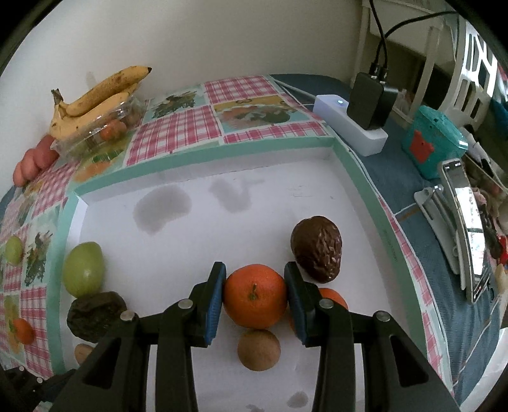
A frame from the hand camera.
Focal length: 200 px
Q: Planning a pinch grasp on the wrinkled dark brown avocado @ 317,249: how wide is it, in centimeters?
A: 3.4
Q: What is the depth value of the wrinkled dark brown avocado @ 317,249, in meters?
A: 0.117
